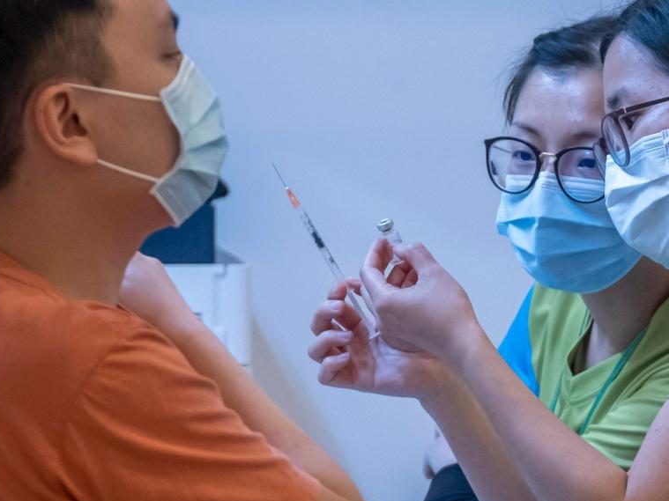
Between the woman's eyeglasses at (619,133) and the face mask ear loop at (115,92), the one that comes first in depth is the face mask ear loop.
